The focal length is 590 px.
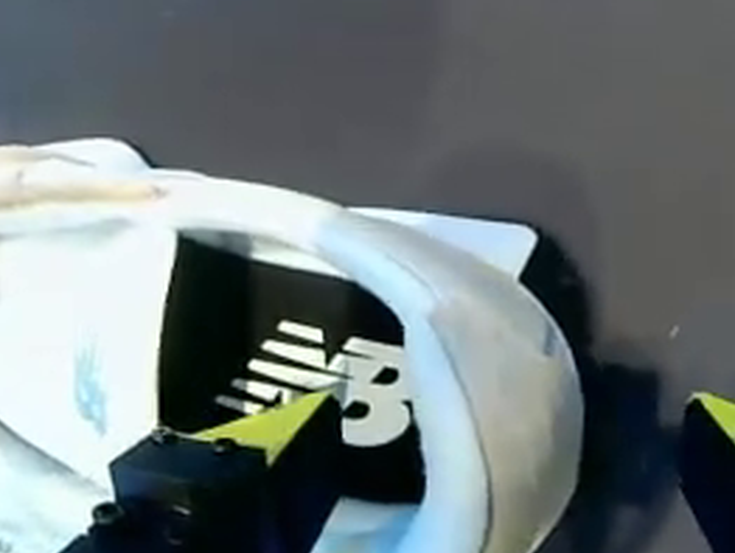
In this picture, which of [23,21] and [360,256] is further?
[23,21]

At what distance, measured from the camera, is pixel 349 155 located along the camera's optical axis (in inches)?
7.74

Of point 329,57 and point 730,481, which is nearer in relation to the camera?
point 730,481

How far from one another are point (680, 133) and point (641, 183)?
0.90 inches

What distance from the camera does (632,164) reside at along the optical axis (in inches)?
6.93

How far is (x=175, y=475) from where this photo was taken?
0.270 ft

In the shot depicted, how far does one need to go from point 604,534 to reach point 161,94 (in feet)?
0.747

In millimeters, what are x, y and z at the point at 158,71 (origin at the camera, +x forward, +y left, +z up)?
(213, 86, 75)

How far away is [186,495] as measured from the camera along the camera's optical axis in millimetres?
80

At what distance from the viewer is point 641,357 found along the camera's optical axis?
17.8 cm

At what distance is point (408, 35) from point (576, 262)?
3.79 inches

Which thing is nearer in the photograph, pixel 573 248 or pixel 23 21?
pixel 573 248

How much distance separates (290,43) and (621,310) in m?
0.148

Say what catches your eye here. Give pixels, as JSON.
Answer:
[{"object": "insole", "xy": [239, 321]}]

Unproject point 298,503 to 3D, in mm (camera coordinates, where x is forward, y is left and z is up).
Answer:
(102, 14, -41)

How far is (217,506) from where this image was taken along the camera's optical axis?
8.1 cm

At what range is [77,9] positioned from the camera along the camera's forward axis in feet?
0.732

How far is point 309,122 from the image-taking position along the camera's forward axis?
0.654 ft
